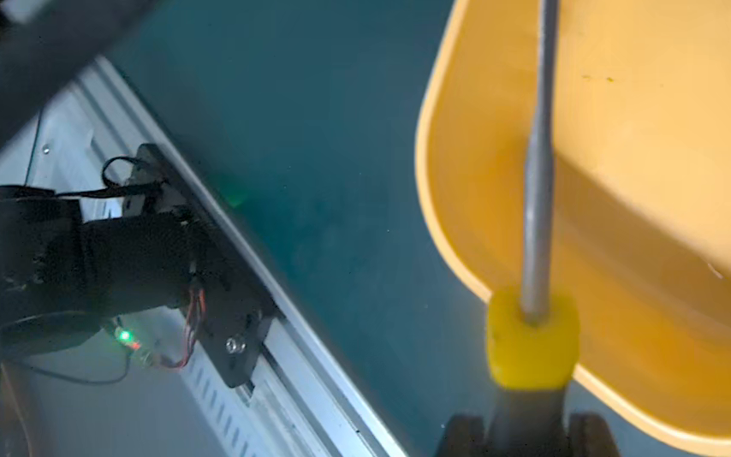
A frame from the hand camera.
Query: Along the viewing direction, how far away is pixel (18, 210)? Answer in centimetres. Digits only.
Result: 37.4
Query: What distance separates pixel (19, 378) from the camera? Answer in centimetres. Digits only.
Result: 71.7
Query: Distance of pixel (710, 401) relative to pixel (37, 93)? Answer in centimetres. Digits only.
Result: 18.8
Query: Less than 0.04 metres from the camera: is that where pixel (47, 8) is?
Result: no
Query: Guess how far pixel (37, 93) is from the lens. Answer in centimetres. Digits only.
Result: 9.0
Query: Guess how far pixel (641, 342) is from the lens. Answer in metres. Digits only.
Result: 0.198
